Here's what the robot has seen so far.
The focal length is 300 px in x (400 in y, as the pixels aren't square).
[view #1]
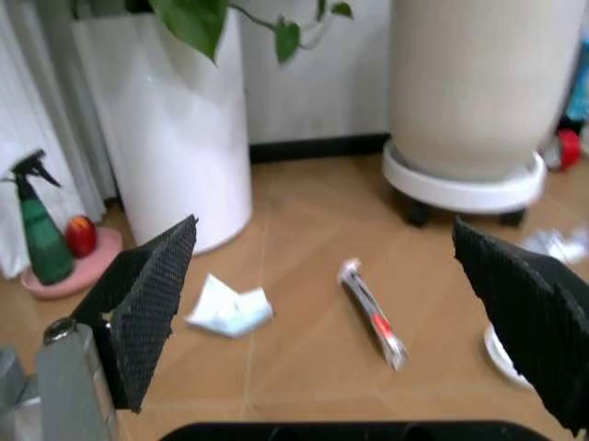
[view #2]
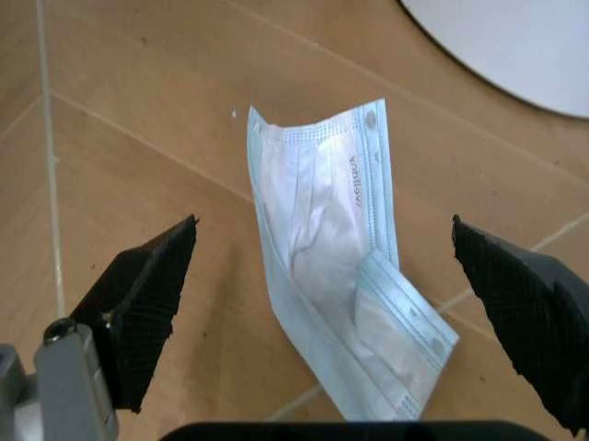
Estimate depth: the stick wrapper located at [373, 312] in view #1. Around 20.9 inches
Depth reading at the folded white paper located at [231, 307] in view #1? Around 23.4 inches
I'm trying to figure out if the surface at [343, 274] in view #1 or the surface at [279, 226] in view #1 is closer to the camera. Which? The surface at [343, 274] in view #1
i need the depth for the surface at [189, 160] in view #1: Around 26.8 inches
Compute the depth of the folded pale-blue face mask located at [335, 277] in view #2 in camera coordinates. Around 7.0 inches
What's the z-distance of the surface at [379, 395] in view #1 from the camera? Around 18.2 inches
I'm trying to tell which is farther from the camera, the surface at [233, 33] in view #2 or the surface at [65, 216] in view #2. The surface at [233, 33] in view #2
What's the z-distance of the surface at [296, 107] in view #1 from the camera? Around 45.3 inches
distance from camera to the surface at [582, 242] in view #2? Around 9.3 inches
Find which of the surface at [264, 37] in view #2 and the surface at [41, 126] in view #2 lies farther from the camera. The surface at [264, 37] in view #2
